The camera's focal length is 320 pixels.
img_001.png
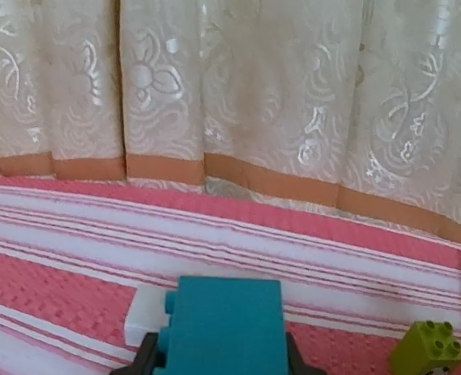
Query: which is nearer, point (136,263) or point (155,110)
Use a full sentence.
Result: Of point (136,263) and point (155,110), the lower depth value goes to point (136,263).
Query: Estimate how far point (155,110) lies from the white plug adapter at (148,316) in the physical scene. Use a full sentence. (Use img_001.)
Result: Between the white plug adapter at (148,316) and point (155,110), the distance is 21.6 cm.
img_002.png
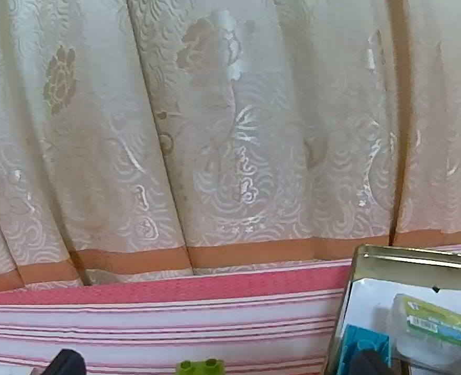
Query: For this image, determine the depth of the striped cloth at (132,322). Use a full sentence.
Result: The striped cloth at (132,322) appears at a camera distance of 28.8 cm.
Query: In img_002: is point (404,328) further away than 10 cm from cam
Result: Yes
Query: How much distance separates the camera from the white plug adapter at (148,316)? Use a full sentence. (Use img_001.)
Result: In camera coordinates, the white plug adapter at (148,316) has a depth of 16.1 cm.
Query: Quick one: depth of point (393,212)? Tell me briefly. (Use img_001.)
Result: The camera sees point (393,212) at a depth of 35.9 cm.
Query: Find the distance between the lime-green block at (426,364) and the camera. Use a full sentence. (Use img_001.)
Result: The lime-green block at (426,364) lies at roughly 13.6 cm from the camera.
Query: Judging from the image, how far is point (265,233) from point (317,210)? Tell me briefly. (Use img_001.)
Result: The Euclidean distance from point (265,233) to point (317,210) measures 9.2 cm.
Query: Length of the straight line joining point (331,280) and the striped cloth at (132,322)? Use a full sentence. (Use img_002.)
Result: Between point (331,280) and the striped cloth at (132,322), the distance is 22.3 cm.
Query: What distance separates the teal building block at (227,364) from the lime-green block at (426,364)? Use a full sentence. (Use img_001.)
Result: A straight line from the teal building block at (227,364) to the lime-green block at (426,364) would be 13.1 cm long.
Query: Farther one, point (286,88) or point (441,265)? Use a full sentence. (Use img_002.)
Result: Between point (441,265) and point (286,88), the one that lies farther from the camera is point (286,88).
